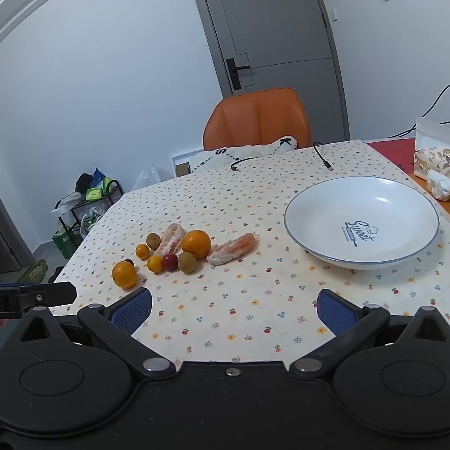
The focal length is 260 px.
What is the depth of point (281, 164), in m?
0.609
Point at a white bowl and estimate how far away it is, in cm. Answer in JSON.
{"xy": [353, 222], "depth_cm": 33.9}
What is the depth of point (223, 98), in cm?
167.4
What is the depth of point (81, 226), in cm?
182.7
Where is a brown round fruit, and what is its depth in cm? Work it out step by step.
Pixel: (186, 261)
Edge pixels: (187, 252), (187, 273)
Span in the image = 273 - 252 = 21 px
True span ≈ 2.9 cm
Distance from the camera = focal length * true span / span in the image = 260 * 2.9 / 21 = 35.9 cm
